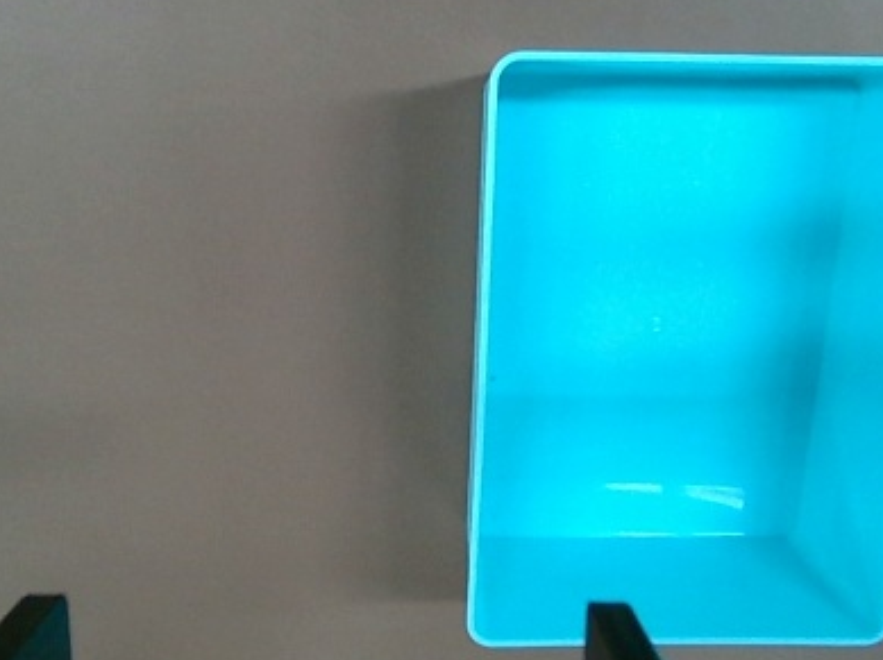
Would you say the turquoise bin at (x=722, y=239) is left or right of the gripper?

right

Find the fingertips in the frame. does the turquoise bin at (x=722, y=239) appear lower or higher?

higher

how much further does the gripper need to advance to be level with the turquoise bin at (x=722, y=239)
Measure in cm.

37.1

